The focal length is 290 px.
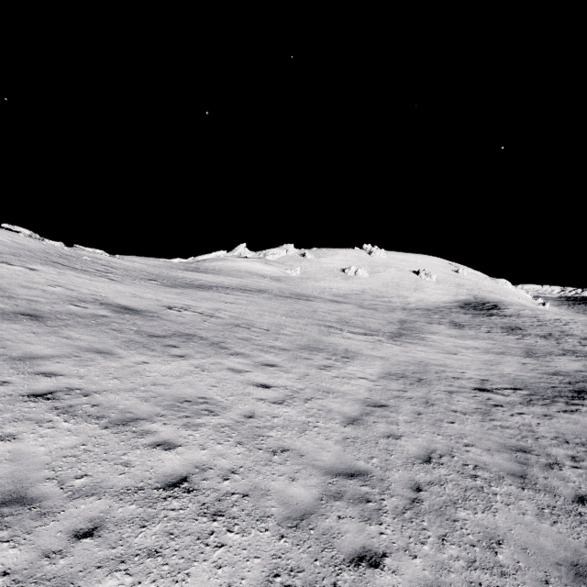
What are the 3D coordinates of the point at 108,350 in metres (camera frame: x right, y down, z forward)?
(-6.13, 1.90, 9.73)

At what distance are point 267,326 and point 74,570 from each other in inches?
565

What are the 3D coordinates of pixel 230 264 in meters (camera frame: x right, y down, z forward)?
(-15.35, -7.06, 71.69)

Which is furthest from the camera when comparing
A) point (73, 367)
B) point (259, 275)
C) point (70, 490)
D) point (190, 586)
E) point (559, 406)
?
point (259, 275)

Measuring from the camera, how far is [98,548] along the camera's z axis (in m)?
3.80

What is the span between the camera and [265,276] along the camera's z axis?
65188 millimetres

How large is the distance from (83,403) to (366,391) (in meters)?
8.93

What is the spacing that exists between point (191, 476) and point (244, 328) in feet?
36.0

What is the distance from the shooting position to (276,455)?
6434 millimetres

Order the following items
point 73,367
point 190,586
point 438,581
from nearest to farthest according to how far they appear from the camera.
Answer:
point 190,586, point 438,581, point 73,367

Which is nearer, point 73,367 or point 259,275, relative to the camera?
point 73,367

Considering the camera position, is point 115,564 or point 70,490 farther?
point 70,490

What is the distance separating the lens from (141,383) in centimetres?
817

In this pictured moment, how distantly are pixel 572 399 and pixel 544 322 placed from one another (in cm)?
3925

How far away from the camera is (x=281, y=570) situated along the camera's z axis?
3.99m

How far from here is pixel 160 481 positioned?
5.09 metres

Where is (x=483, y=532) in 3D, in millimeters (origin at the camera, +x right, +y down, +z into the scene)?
(3387, 4252, 5223)

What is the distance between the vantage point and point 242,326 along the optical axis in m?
16.5

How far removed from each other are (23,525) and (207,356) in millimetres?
7324

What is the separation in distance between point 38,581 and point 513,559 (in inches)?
262

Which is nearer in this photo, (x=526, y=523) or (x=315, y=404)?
(x=526, y=523)

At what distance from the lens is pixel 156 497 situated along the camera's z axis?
15.6ft

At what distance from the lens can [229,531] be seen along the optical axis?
14.5ft
